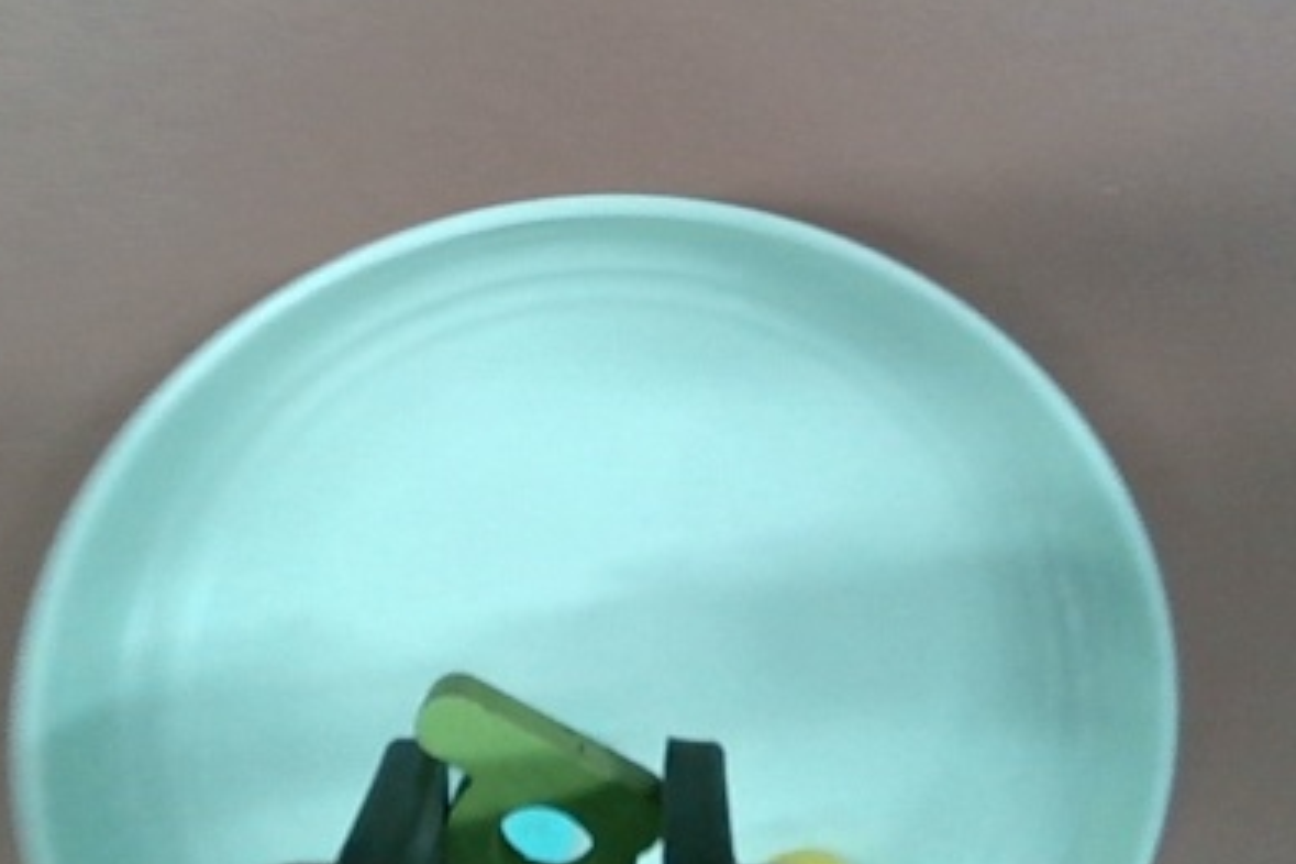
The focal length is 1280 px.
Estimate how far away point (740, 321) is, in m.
0.222
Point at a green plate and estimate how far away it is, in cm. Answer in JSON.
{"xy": [661, 466], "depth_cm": 23.0}
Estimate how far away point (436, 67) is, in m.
0.218
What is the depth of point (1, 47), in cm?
21.2
